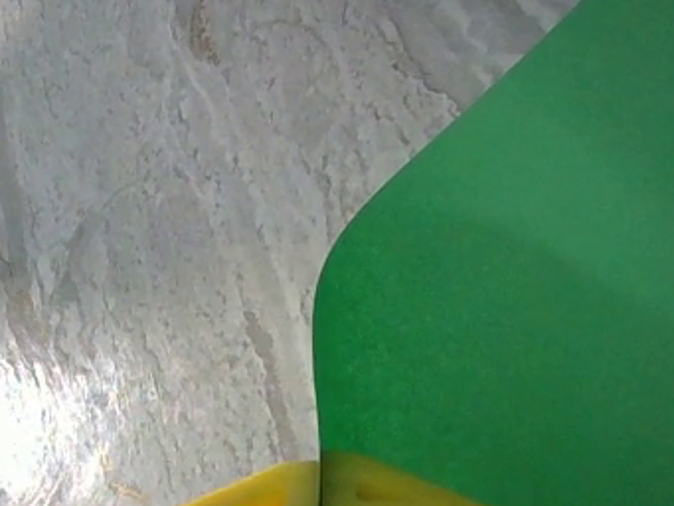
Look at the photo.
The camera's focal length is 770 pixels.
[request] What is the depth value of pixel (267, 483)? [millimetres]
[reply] about 85 millimetres
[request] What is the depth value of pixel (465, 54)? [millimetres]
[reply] about 132 millimetres
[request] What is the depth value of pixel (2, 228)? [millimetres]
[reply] about 232 millimetres
